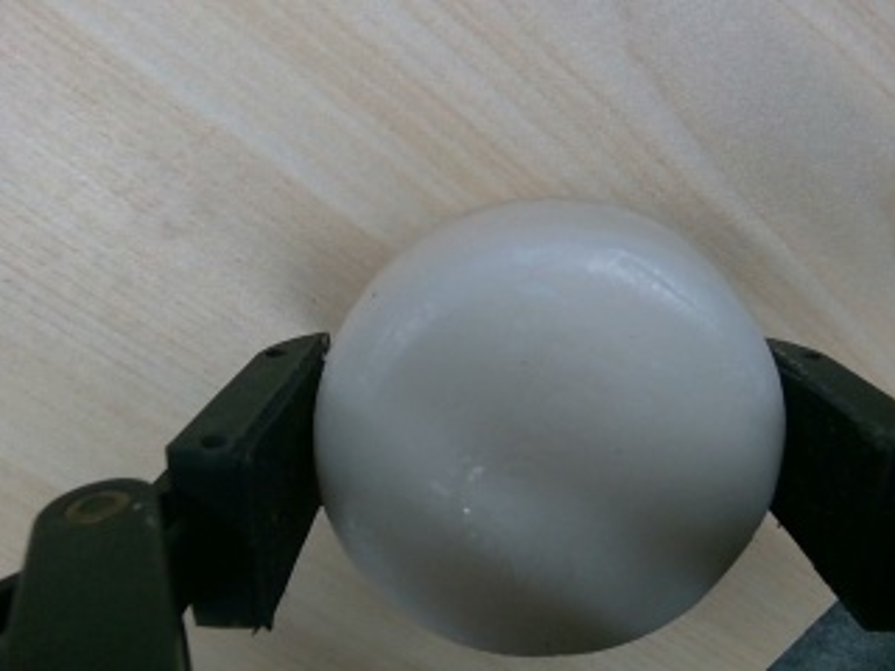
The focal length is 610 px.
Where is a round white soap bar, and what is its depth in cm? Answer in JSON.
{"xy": [552, 412], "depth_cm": 7.5}
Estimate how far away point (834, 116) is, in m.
0.110
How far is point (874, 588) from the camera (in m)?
0.072
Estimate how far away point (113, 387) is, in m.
0.118
